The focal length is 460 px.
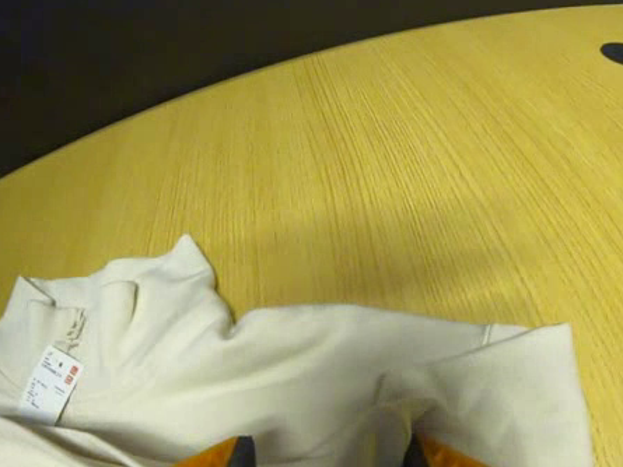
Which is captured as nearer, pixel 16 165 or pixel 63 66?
pixel 63 66

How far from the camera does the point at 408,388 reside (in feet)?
0.561

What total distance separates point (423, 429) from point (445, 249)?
0.116 meters

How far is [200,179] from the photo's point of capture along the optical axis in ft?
1.144

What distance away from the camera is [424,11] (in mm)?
416

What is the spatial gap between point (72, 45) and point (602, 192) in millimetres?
473

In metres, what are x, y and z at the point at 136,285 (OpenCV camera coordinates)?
(-0.108, 0.036, 0.261)

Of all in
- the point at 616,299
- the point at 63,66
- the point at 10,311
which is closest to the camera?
the point at 616,299

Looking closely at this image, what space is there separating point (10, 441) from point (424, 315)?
0.237 metres

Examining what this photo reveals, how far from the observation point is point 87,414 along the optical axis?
213mm

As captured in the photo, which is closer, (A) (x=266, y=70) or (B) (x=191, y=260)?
(B) (x=191, y=260)

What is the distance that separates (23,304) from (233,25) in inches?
13.49

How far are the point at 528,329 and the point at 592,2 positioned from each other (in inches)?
20.18

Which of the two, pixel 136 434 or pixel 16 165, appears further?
pixel 16 165

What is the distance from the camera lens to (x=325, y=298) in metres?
0.237

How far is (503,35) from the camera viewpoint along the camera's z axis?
0.393 metres

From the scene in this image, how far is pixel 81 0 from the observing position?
0.323m

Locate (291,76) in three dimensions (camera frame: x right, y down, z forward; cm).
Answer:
(-2.0, -18.2, 43.2)

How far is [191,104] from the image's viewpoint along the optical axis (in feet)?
1.476

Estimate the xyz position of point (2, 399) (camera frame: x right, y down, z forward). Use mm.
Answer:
(-214, 126, 235)

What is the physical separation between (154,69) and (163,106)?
5.5cm

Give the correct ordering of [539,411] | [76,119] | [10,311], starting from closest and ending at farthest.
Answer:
1. [539,411]
2. [10,311]
3. [76,119]

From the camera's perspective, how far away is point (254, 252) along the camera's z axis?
0.907ft
